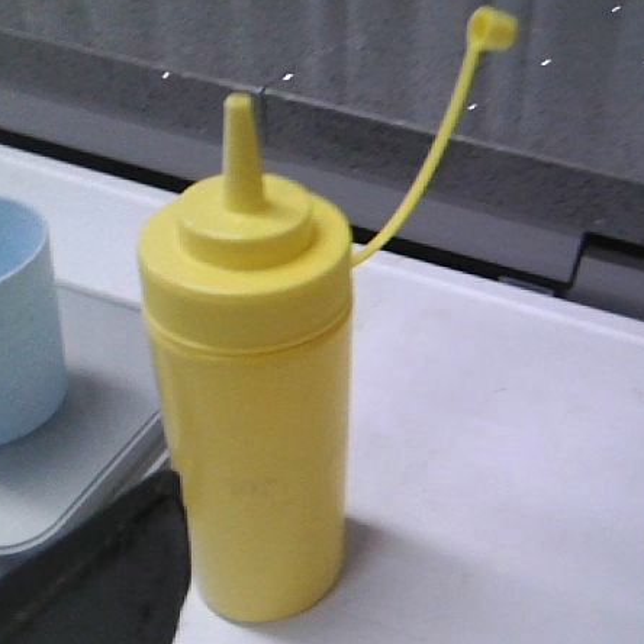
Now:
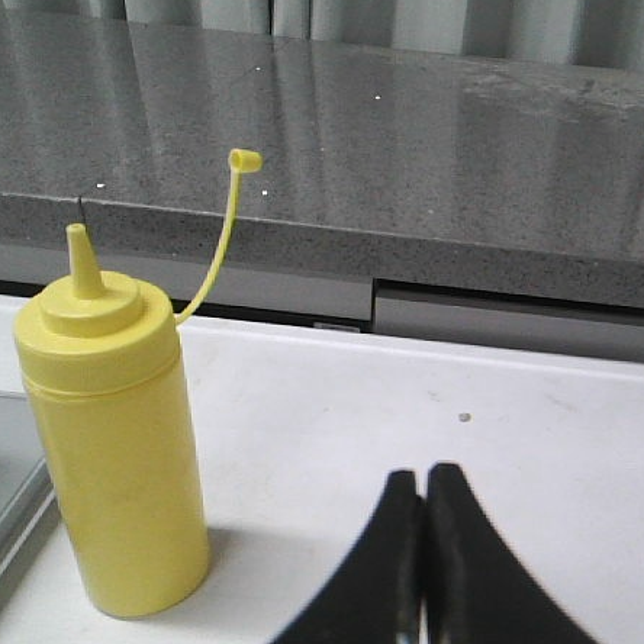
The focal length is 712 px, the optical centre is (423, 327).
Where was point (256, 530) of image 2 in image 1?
[403, 530]
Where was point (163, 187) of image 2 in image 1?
[356, 87]
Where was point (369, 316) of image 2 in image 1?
[567, 278]
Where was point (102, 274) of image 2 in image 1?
[266, 180]
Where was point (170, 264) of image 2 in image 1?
[349, 182]
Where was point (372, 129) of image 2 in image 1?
[606, 46]
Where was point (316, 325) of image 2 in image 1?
[502, 279]
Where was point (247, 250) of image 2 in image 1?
[440, 175]
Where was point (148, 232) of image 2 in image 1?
[331, 139]
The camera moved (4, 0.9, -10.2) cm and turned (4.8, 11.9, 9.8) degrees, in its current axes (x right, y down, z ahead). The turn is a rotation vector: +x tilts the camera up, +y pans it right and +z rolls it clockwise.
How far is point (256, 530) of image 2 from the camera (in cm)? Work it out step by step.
In image 1: (403, 530)
Lens distortion: small
Without the rotation = (403, 530) rotated by (-4.8, -11.9, -9.8) degrees = (292, 615)
Shift in y = 615 - 530 = 85 px
Pixels from centre = 615 - 327 = 288 px
Depth = (focal length · move down - pixels from centre · move ahead) / shift = (712 · 0.9 - 288 · (-10.2)) / 85 = (640.8 - (-2937.6)) / 85 = 3578.4 / 85 = 42.1 cm
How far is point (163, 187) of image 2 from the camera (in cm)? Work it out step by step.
In image 1: (356, 87)
Lens distortion: small
Without the rotation = (356, 87) rotated by (-4.8, -11.9, -9.8) degrees = (169, 170)
Shift in y = 170 - 187 = -17 px
Pixels from centre = 170 - 327 = -157 px
Depth = (focal length · move down - pixels from centre · move ahead) / shift = (712 · 0.9 - (-157) · (-10.2)) / (-17) = (640.8 - 1601.4) / (-17) = -960.6 / (-17) = 56.5 cm
